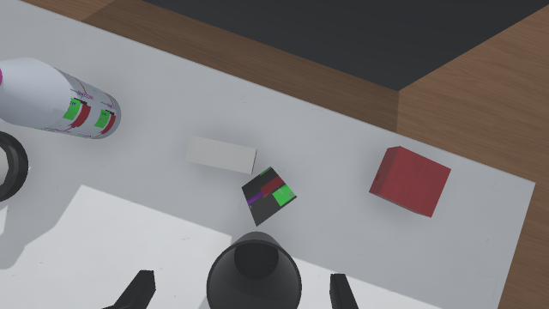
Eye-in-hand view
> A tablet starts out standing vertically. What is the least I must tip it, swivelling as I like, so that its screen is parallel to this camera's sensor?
87°
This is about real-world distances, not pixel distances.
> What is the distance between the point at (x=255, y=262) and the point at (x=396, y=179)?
20cm
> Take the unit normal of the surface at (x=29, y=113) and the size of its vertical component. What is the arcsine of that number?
24°
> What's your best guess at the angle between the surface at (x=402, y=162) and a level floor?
0°
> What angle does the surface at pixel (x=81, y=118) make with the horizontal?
90°
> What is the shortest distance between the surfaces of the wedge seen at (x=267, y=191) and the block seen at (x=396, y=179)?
10cm
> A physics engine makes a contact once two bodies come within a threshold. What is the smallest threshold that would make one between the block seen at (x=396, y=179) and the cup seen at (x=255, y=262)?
13cm
